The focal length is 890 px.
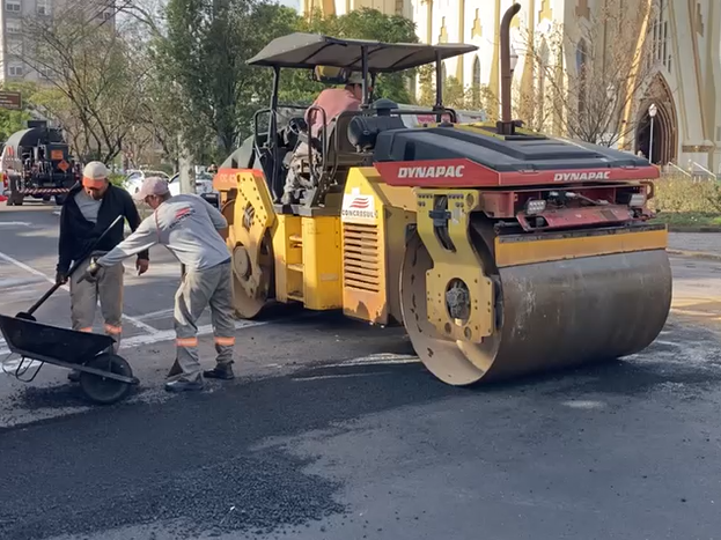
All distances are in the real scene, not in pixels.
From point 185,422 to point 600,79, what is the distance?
1699 cm

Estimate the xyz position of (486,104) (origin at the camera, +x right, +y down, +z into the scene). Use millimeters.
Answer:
(4730, -6203, 33154)

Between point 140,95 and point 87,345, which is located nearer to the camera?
point 87,345

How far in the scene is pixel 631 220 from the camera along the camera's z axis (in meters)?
6.59

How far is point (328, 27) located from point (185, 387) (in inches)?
952

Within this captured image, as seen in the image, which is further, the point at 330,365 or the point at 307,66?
the point at 307,66

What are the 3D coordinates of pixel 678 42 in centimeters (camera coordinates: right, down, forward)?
(1434, -1027, 3973)

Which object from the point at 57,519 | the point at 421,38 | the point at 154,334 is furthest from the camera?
the point at 421,38

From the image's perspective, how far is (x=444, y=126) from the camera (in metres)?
7.19

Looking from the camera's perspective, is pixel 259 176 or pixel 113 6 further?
pixel 113 6

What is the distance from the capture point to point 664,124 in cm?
4108

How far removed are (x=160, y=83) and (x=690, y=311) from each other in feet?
43.9

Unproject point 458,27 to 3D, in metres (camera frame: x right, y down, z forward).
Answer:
(4.83, -11.92, 43.40)

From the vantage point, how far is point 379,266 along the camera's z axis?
705 centimetres

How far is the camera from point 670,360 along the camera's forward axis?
7.24 metres

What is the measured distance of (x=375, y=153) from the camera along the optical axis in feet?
23.3

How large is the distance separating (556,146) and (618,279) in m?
1.08

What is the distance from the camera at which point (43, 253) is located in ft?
51.4

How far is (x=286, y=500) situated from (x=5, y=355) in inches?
172

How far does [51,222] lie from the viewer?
22600 millimetres

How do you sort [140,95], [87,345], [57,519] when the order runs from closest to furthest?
[57,519] < [87,345] < [140,95]

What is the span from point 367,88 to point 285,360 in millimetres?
2709

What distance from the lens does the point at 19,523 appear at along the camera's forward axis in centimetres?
433
